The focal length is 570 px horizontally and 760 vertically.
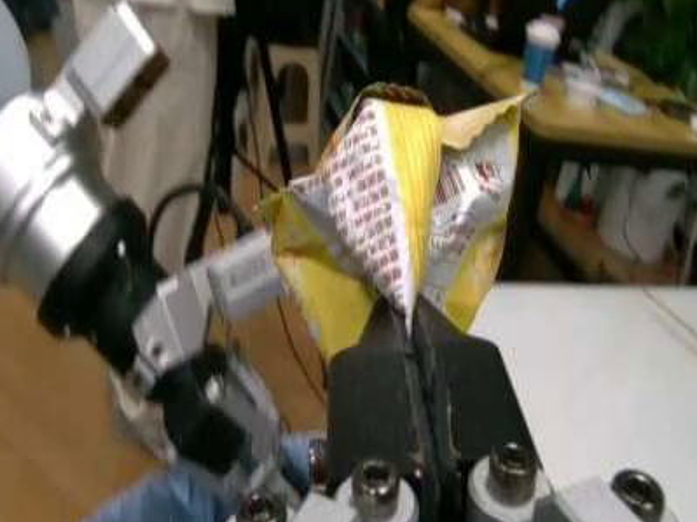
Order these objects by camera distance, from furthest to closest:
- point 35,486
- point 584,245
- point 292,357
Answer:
point 584,245
point 292,357
point 35,486

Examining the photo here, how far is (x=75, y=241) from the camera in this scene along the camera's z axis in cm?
28.5

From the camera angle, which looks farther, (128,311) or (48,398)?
(48,398)

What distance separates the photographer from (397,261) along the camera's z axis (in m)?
0.129

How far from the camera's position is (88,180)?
0.983 ft

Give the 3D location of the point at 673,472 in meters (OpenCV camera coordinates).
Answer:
(0.308, 0.150, 0.525)

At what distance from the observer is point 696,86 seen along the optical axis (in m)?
2.422

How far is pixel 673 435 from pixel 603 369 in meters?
0.088

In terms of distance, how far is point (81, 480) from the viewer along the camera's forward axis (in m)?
1.340

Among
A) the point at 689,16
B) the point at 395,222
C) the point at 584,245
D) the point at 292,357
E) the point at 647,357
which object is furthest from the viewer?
the point at 584,245

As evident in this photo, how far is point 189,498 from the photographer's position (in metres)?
0.301

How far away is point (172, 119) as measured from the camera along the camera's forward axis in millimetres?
1111

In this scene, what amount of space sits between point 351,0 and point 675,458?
312.6cm

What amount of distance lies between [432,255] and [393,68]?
7.608 feet

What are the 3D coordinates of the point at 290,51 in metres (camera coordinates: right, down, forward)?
(-0.283, -0.761, 2.850)

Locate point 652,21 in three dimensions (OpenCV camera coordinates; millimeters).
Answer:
(1351, -791, 2590)

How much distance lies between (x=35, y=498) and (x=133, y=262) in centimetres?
122.7

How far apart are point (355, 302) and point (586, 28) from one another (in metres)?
2.000

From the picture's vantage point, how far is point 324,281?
14.7 centimetres

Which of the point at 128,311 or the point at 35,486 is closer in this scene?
the point at 128,311

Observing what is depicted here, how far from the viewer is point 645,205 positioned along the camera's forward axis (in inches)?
107.80

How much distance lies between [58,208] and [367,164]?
21.3 centimetres

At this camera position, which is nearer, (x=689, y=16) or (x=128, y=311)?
(x=128, y=311)
